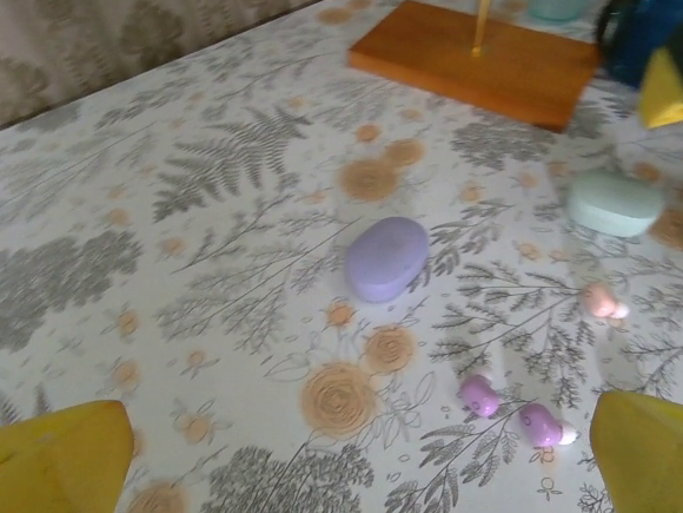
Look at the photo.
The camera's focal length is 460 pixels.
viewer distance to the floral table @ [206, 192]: 36.1 centimeters
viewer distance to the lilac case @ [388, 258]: 27.9 centimeters
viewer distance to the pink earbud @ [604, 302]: 26.7 centimeters
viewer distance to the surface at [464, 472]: 23.0 centimeters
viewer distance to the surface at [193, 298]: 30.2 centimeters
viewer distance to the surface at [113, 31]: 44.5 centimeters
